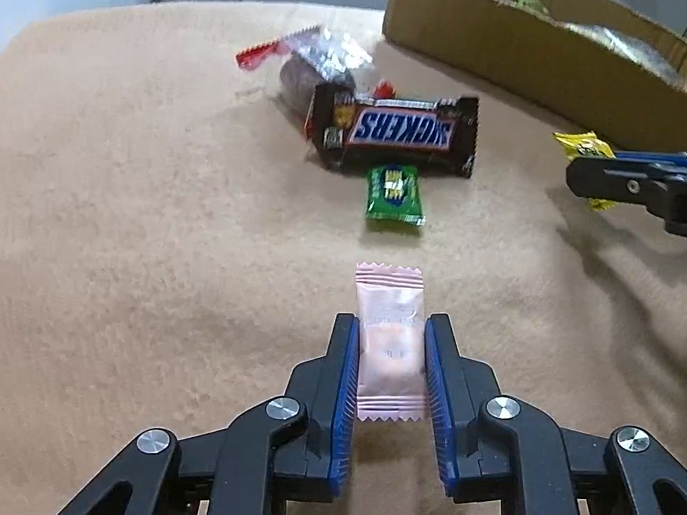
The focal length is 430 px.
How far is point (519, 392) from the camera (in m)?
0.142
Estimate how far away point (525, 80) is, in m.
0.266
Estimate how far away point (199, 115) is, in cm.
20.6
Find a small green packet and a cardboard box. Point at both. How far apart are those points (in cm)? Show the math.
Small green packet: at (394, 189), depth ≈ 19.1 cm
Cardboard box: at (479, 32), depth ≈ 25.4 cm
Difference across the image ≈ 12.0 cm
Depth difference = 25.4 - 19.1 = 6.3 cm
Distance = sqrt(difference across the image^2 + depth difference^2) = sqrt(12.0^2 + 6.3^2) = 13.6 cm
